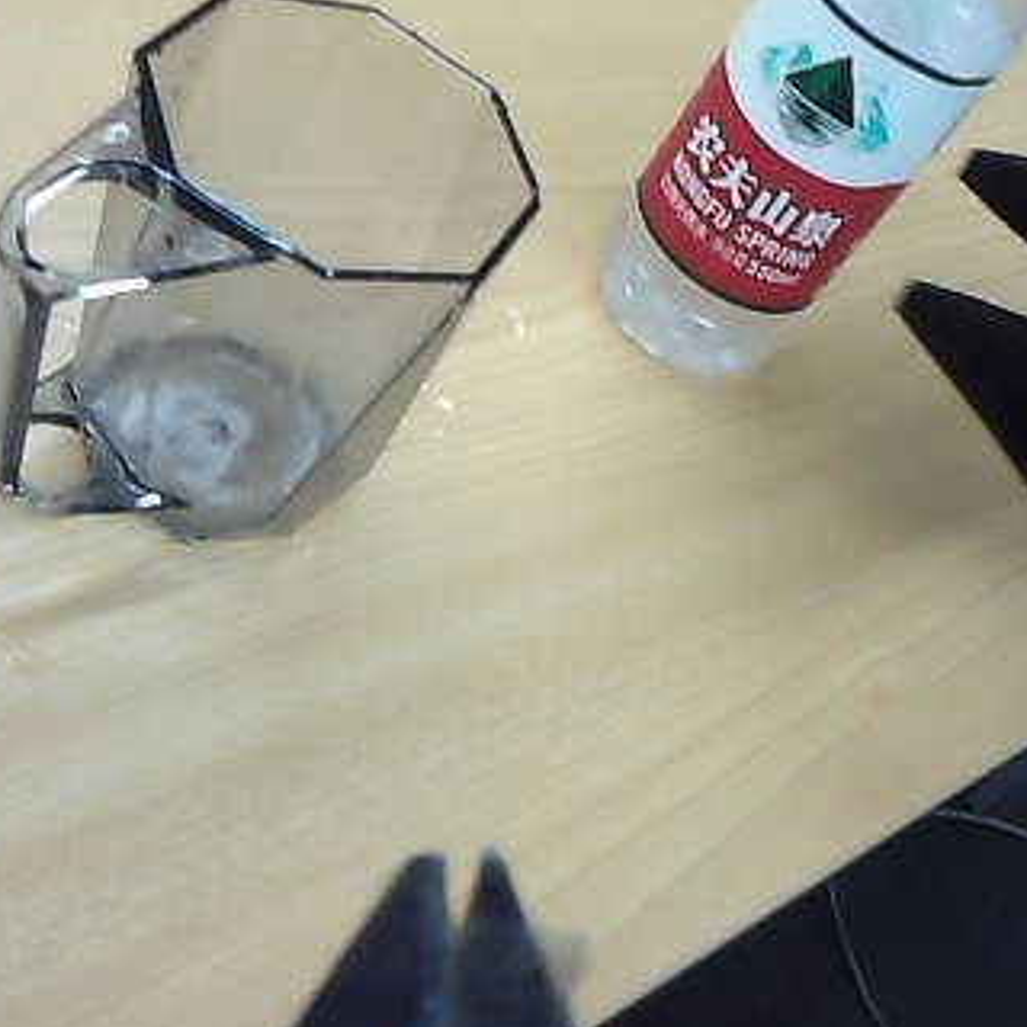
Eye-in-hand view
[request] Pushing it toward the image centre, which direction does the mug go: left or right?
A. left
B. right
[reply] B. right
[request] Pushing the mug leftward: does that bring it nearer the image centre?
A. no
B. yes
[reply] A. no
